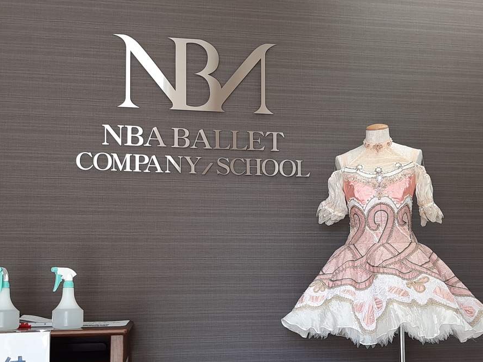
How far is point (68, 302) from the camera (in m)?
1.669
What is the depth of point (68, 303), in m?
1.669
